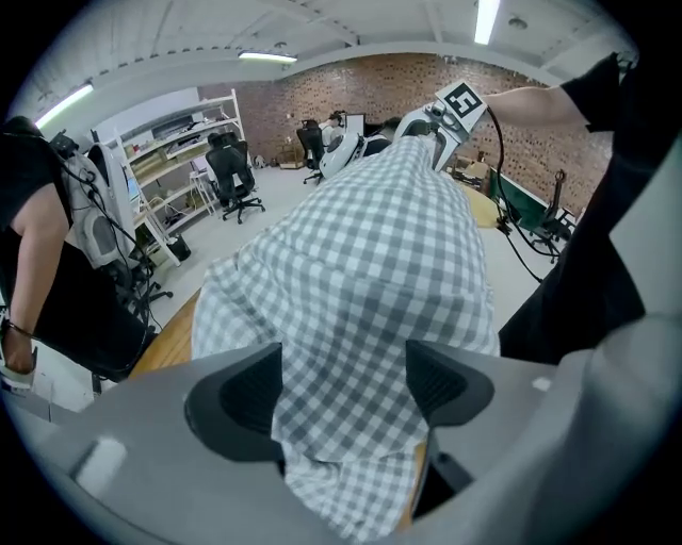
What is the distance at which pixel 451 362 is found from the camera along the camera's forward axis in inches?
2.45

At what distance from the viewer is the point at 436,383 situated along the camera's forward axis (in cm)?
6.7

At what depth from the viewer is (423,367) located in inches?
3.03

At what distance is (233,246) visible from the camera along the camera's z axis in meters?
1.414

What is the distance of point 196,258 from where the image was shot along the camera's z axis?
1297 millimetres

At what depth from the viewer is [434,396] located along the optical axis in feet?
0.226

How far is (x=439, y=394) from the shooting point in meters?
0.065

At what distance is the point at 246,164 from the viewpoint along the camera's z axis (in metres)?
1.528
